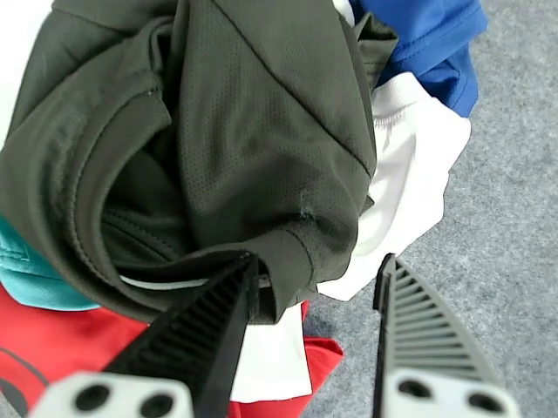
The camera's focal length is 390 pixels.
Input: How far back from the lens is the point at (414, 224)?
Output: 22.0 centimetres
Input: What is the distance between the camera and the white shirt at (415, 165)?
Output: 20.7 centimetres
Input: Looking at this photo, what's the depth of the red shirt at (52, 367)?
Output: 20.0 centimetres
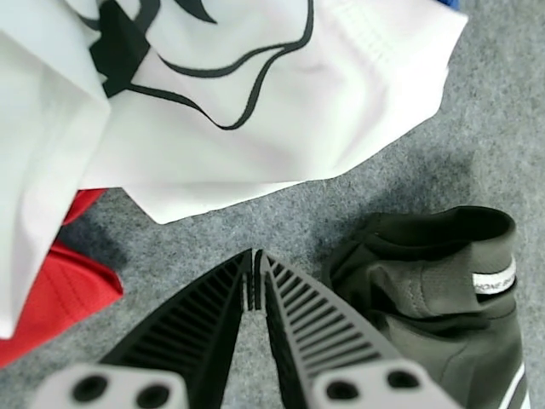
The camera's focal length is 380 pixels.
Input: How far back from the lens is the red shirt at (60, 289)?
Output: 12.9 centimetres
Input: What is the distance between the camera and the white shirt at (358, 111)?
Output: 13.7 centimetres
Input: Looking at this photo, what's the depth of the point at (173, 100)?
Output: 12.2 centimetres
